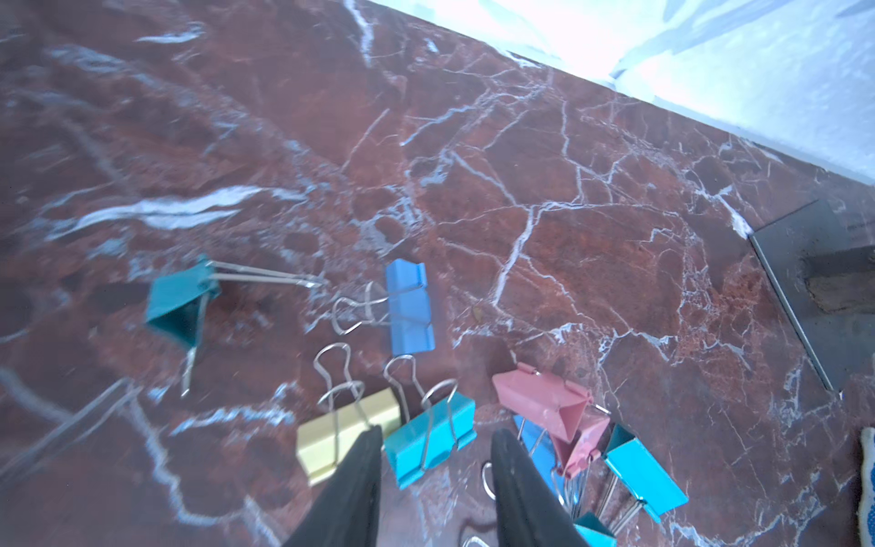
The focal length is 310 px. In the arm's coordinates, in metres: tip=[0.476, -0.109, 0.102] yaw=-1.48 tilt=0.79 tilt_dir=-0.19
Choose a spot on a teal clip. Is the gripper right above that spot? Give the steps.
Teal clip: at (429, 438)
Spot straight below the gripper: (399, 414)
Error right in the picture ≈ 0.015 m
Error up in the picture ≈ -0.010 m
Picture right, in the arm's axes = (cos(yaw), sin(yaw)) = (cos(-1.48), sin(-1.48)) = (0.091, -0.996)
Picture up, in the arm's axes = (-sin(yaw), cos(yaw)) = (0.996, 0.091)
Move = error right × picture right + error up × picture up = 0.015 × (0.091, -0.996) + (-0.010) × (0.996, 0.091) = (-0.009, -0.016) m
New position = tip + move = (0.476, -0.109) + (-0.009, -0.016) = (0.467, -0.125) m
Length of the move = √((-0.009)² + (-0.016)²) = 0.018 m
Lined up (within 0.02 m)? 0.018 < 0.02, so yes
